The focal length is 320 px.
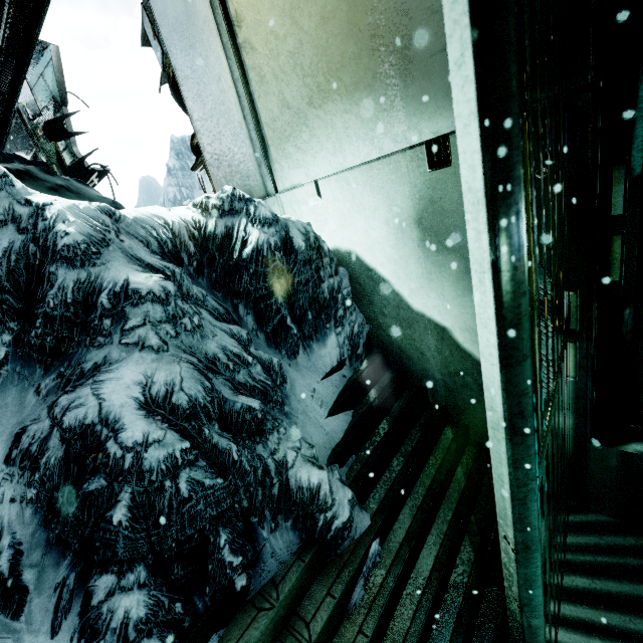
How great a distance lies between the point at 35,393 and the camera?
49.9 inches

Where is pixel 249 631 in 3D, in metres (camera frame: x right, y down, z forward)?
(-0.31, 1.35, 1.40)

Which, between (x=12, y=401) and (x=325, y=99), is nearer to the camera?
(x=12, y=401)

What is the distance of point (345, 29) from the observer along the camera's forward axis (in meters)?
1.94

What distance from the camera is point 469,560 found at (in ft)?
6.47

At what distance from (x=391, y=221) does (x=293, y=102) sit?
1.13 metres

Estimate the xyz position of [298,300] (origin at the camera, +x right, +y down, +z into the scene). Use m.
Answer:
(-0.16, -0.15, 2.27)

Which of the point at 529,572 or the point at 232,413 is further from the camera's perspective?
the point at 232,413

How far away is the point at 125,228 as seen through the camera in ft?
5.12

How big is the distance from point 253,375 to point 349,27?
2.13m

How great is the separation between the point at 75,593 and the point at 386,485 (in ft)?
5.26

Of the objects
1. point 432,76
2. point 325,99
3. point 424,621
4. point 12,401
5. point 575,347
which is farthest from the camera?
point 325,99

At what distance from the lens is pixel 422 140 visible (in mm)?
1938

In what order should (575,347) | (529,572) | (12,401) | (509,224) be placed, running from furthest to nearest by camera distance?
(575,347), (12,401), (529,572), (509,224)

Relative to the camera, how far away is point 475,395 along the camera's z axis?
2.45 meters

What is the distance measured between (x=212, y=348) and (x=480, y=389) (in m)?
1.95

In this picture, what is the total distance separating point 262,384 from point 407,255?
136 centimetres

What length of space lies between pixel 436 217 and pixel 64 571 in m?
2.49

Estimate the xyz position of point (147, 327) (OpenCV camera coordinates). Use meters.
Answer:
(-0.73, 0.02, 1.35)

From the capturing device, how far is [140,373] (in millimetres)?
1273

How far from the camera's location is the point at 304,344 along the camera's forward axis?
2352 mm

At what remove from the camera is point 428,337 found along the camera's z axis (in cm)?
248
